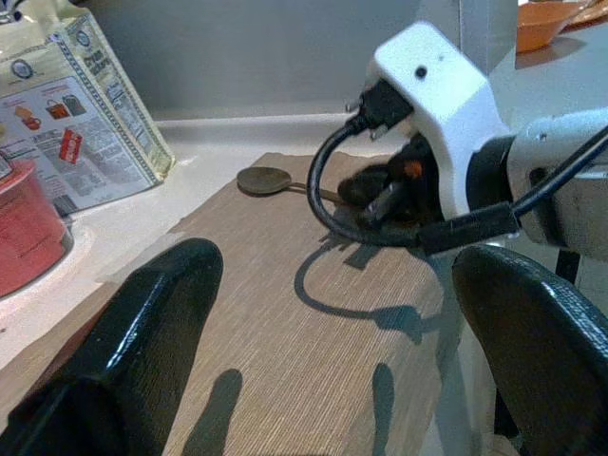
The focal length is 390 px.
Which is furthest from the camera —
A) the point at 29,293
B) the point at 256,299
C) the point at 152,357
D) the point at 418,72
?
the point at 29,293

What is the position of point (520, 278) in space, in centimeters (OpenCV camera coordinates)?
(4.2, 1.1, 7.6)

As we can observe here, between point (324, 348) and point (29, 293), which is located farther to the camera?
point (29, 293)

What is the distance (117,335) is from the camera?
0.062 meters

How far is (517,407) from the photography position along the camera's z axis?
7.7cm

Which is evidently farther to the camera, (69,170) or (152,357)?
(69,170)

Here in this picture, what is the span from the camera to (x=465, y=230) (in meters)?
0.129

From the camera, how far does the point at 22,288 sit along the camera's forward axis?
34.2 centimetres

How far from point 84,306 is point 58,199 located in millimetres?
211

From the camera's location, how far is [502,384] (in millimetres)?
82

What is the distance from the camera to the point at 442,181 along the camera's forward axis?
0.176 m

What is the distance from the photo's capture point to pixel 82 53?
36.3cm

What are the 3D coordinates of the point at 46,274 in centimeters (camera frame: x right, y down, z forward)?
(-24.4, 4.7, 35.1)

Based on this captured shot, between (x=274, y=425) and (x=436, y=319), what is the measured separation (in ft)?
0.366

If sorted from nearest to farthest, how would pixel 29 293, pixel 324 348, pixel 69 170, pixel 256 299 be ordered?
pixel 324 348, pixel 256 299, pixel 29 293, pixel 69 170

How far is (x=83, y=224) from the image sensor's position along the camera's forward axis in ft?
1.376

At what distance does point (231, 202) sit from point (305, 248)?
0.383 feet

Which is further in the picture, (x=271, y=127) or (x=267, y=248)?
(x=271, y=127)

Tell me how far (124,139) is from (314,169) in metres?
0.323

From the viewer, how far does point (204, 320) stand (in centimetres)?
9.4

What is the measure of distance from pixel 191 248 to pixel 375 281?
16.5cm

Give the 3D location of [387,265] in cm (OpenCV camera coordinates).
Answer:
(5.0, 2.7, 24.5)

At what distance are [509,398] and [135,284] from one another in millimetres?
80
